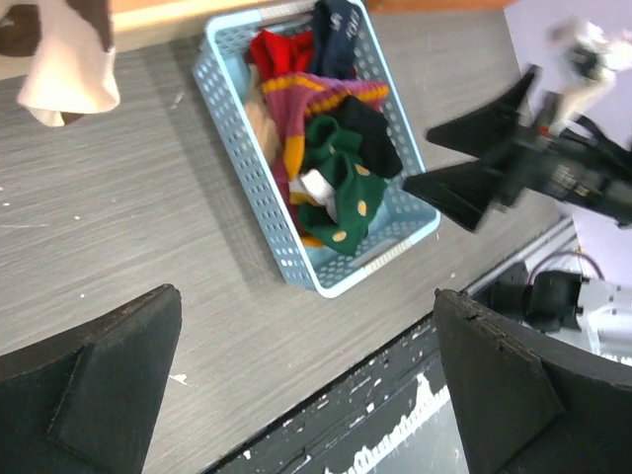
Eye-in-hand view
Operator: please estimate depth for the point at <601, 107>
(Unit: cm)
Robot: 75.7 centimetres
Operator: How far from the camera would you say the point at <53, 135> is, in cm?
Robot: 39.1 centimetres
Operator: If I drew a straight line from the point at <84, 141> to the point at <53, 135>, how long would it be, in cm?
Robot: 2.5 centimetres
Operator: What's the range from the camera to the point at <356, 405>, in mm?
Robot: 556 millimetres
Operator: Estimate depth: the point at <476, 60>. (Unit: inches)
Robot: 29.5 inches
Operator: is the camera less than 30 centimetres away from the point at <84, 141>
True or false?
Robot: false
